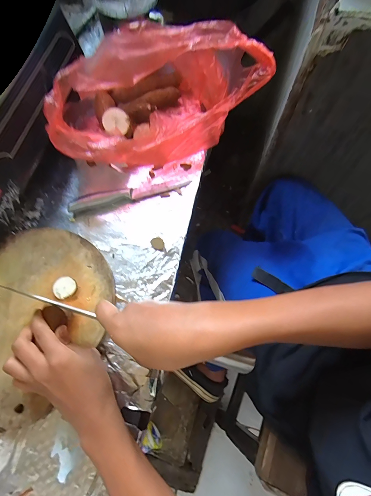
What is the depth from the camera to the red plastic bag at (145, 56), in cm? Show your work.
Edges: (55, 76), (274, 74)
Physical size across the line of sight ≈ 39.1 cm
Size in the image = √((274 - 55)² + (76 - 74)²) = 219 px
Focal length ≈ 240 px
Distance = focal length × physical size / size in the image = 240 × 39.1 / 219 = 42.8 cm
